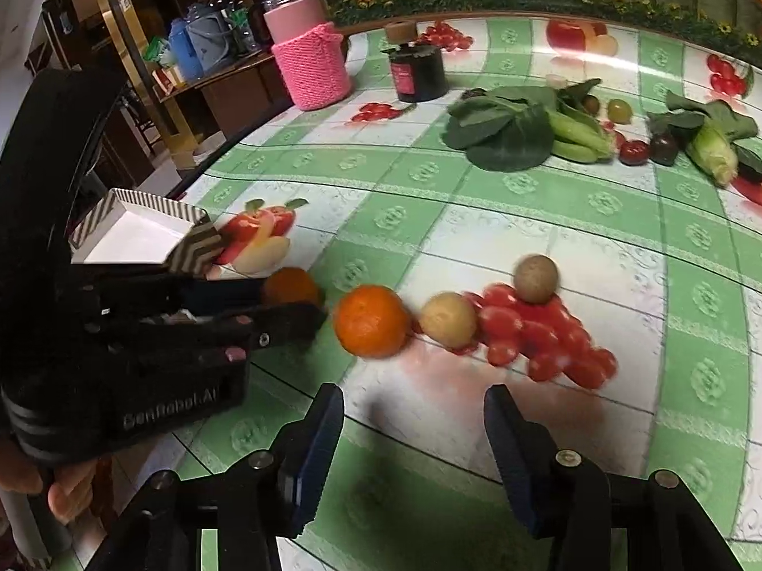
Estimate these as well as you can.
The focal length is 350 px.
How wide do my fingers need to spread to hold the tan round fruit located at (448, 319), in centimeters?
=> Maybe 2.5 cm.
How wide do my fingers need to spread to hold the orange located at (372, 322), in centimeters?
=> Maybe 3.4 cm.
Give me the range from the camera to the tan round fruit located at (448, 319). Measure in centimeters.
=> 14.0 cm or so.
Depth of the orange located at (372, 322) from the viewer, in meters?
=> Its depth is about 0.142 m.
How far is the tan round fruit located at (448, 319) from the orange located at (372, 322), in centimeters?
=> It's about 3.1 cm.
